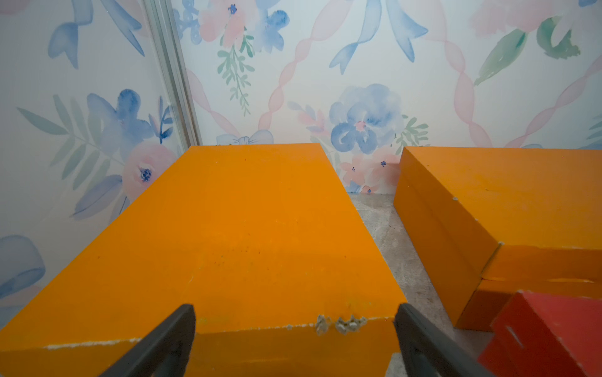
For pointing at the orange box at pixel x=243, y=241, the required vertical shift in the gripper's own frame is down.
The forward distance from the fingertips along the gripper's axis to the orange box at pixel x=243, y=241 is 0.085 meters.
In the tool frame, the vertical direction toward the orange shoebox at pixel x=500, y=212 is down.
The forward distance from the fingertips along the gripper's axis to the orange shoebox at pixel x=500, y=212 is 0.116 meters.
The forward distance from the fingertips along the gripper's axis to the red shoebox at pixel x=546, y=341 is 0.008 meters.
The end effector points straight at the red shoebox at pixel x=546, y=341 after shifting 0.140 meters to the right and 0.035 meters down.
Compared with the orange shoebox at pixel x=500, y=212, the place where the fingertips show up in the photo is lower.
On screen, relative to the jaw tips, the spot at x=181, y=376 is lower.
